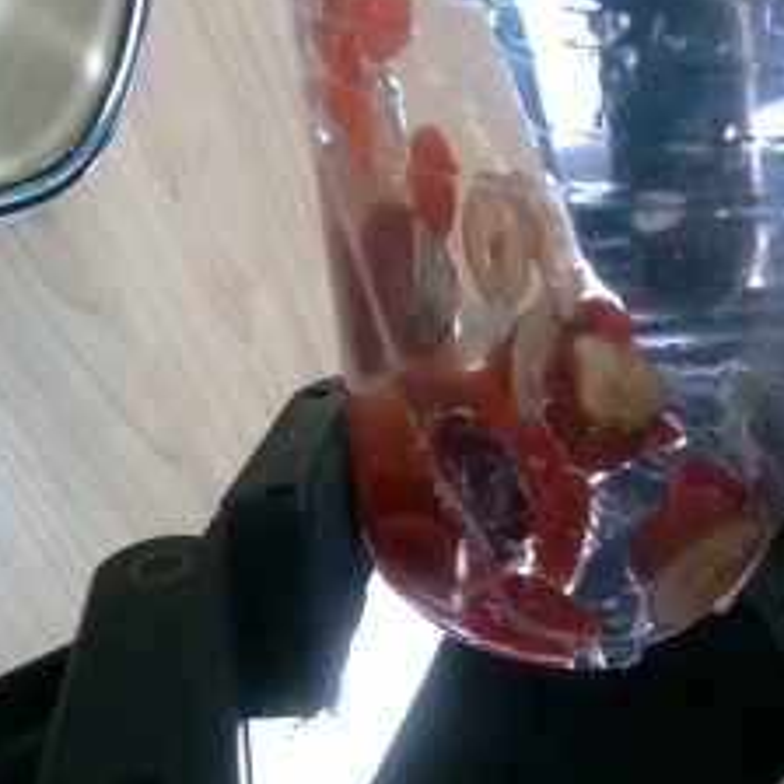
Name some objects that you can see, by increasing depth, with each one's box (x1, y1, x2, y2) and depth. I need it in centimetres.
1. red dried fruit slice: [574, 298, 637, 343]; 8.5 cm
2. red dried fruit slice: [542, 329, 668, 472]; 8.9 cm
3. red dried fruit slice: [462, 368, 522, 444]; 9.0 cm
4. red dried fruit slice: [668, 458, 752, 511]; 9.4 cm
5. red dried fruit slice: [514, 424, 592, 584]; 9.4 cm
6. red dried fruit slice: [626, 486, 763, 630]; 9.8 cm
7. red dried fruit slice: [504, 574, 602, 640]; 10.1 cm
8. red dried fruit slice: [368, 514, 466, 606]; 10.2 cm
9. red dried fruit slice: [354, 455, 444, 522]; 10.3 cm

